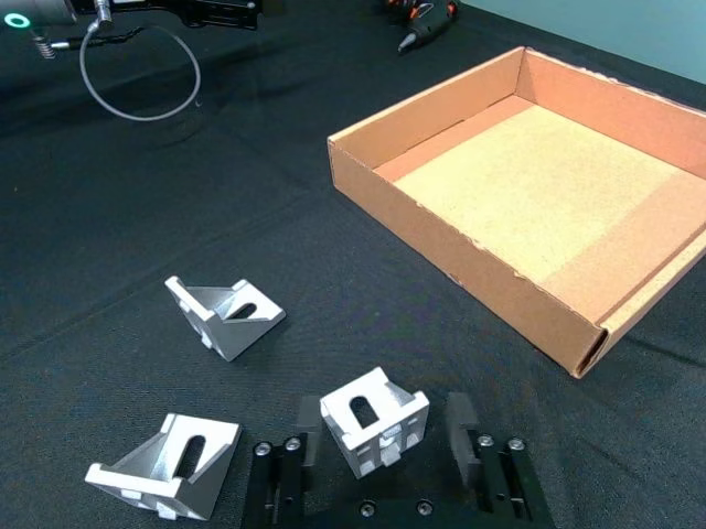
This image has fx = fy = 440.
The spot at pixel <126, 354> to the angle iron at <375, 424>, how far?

Just about 15.2 cm.

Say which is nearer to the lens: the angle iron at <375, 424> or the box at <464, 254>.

It's the angle iron.

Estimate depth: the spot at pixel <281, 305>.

About 24.7 cm from the camera.

